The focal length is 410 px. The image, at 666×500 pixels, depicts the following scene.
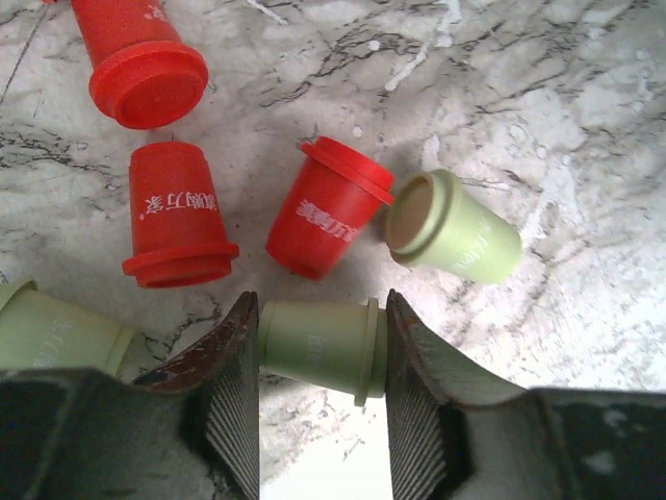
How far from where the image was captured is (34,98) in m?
0.142

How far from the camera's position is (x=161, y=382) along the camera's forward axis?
7.0cm

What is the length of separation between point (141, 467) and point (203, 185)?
0.322ft

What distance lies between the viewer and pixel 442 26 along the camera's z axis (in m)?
0.161

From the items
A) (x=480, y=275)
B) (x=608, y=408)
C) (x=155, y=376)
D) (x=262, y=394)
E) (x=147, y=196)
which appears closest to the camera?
(x=608, y=408)

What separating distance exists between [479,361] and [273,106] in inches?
5.23

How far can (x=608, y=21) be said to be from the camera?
0.559 ft

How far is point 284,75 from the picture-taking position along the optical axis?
15.4cm

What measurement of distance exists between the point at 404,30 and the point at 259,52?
0.057 meters

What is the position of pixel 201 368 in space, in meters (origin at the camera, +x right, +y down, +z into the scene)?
(-0.026, 0.023, 0.080)

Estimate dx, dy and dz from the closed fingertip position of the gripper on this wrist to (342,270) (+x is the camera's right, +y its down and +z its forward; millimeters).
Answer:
(10, -11, 11)

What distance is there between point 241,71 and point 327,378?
0.375 feet

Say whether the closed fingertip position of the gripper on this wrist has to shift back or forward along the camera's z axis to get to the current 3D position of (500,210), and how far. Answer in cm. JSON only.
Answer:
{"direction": "forward", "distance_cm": 1.9}

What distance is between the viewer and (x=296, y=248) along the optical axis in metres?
0.134

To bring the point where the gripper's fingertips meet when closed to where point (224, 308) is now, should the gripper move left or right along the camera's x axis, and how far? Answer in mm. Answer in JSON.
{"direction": "left", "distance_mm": 35}

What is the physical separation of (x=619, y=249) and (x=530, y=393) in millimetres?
177

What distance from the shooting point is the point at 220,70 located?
0.150 metres

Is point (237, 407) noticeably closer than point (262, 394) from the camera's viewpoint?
Yes

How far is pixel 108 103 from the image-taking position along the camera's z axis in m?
0.122

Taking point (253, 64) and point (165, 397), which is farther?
point (253, 64)

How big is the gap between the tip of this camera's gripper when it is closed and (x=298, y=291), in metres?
0.012

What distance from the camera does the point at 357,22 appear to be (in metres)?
0.156

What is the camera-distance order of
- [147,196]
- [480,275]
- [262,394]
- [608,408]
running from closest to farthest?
[608,408] → [262,394] → [147,196] → [480,275]

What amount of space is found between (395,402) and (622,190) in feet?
0.493

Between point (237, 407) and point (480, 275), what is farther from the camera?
point (480, 275)

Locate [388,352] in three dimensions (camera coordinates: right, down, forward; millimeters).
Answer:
(16, 28, 113)

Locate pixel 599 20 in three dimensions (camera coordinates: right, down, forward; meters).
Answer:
(0.113, -0.097, 0.170)
